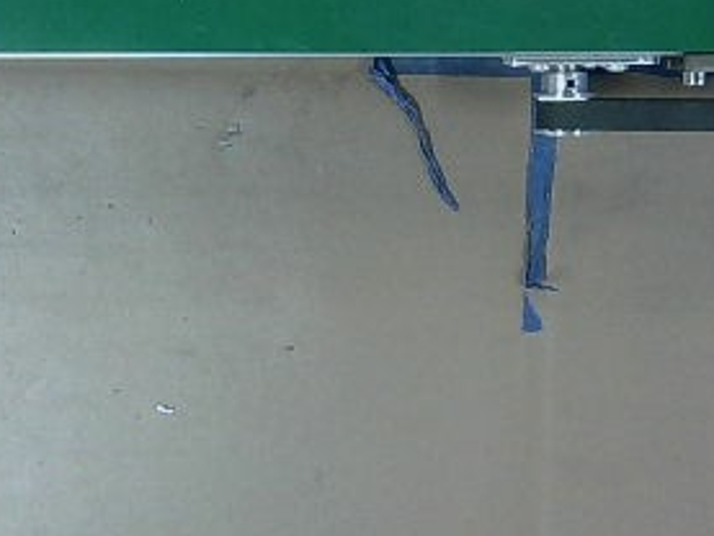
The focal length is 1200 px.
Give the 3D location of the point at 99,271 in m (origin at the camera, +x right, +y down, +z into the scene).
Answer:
(-0.098, 0.001, 0.459)

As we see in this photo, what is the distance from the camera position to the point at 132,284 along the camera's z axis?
1.507 feet

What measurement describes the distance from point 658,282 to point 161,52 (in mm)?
207

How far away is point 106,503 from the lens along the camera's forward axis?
47.5cm

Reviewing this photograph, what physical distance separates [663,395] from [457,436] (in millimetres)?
80

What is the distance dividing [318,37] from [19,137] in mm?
141

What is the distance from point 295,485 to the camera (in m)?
0.47

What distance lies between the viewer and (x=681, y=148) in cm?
44.5

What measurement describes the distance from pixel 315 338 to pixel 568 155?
0.387ft

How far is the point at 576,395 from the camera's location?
462mm

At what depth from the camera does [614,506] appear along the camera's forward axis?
47.0cm

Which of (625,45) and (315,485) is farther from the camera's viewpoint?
(315,485)

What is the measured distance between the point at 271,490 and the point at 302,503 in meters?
0.01

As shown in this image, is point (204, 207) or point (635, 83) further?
point (204, 207)

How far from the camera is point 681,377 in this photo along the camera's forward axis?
0.46 m

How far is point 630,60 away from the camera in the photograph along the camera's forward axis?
0.37 meters

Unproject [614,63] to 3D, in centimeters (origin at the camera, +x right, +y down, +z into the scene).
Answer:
(8.1, -6.4, 37.0)

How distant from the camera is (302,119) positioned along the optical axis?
447 millimetres

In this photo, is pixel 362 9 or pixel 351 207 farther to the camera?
pixel 351 207

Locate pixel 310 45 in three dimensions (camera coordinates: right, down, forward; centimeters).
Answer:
(-1.5, -7.0, 37.1)

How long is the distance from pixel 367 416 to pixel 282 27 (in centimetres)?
16.5
